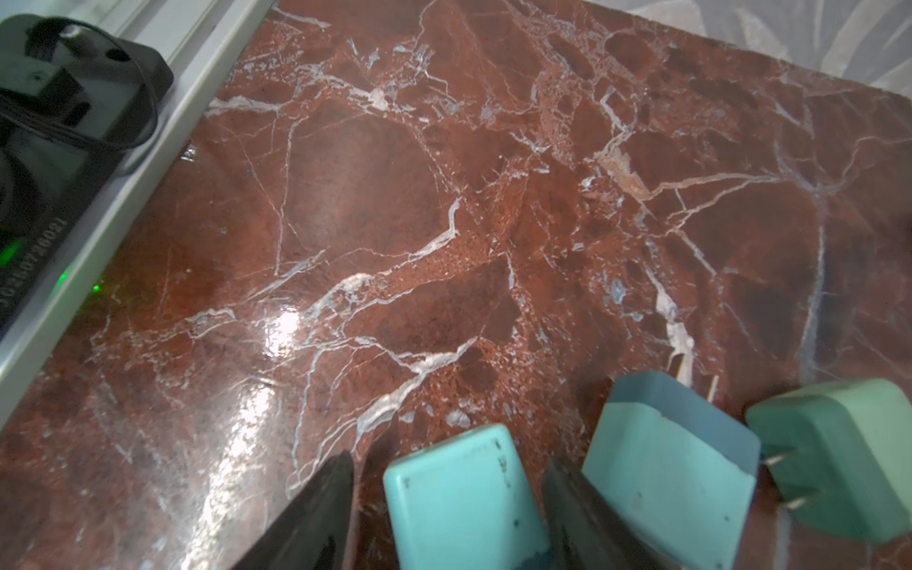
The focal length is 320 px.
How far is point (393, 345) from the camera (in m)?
0.126
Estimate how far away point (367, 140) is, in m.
0.158
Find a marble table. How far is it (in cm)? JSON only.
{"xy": [394, 197], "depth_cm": 14.9}
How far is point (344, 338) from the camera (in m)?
0.125
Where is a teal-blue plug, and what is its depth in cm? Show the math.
Pixel: (465, 508)
Edges: (391, 524), (532, 495)
Apparent size = √((532 - 391)² + (524 - 495)²) = 144 px
Actual size ≈ 4.0 cm
Depth = focal length · actual size / apparent size = 320 · 4.0 / 144 = 8.9 cm
